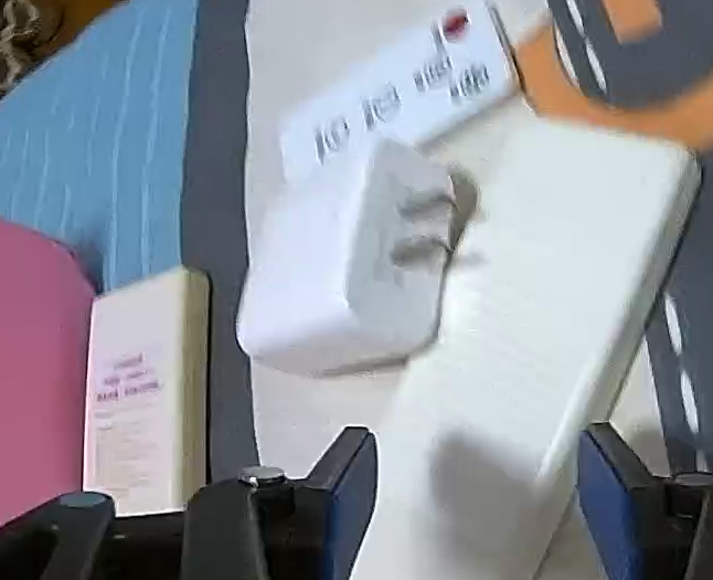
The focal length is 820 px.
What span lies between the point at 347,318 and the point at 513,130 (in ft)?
0.216

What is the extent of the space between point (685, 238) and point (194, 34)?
9.26 inches

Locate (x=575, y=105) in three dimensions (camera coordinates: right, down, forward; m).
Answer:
(0.054, -0.046, 0.197)

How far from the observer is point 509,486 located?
0.175m

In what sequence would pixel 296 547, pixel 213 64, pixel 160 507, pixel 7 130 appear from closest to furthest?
pixel 296 547 < pixel 160 507 < pixel 213 64 < pixel 7 130

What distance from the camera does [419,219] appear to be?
195mm

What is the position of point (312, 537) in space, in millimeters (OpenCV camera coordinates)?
(-6, 31, 100)

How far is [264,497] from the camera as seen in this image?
10.1 centimetres

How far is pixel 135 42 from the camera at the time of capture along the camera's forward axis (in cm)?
36.5

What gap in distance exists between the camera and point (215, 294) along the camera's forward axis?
0.887 ft

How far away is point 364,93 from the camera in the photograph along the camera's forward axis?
24.2cm

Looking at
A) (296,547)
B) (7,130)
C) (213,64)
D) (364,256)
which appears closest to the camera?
(296,547)

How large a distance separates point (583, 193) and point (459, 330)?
0.142 feet

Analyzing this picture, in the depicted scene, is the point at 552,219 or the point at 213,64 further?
the point at 213,64

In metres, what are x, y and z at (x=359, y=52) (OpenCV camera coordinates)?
(0.000, -0.076, 0.257)

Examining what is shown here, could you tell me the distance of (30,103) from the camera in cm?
43.4

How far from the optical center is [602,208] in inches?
7.03

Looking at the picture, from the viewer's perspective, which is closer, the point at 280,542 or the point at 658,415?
the point at 280,542

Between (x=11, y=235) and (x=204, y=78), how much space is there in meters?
0.096

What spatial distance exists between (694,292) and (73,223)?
27.0 cm

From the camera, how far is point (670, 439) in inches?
6.21

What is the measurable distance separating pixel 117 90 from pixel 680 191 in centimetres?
27.4

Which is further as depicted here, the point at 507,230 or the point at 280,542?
the point at 507,230
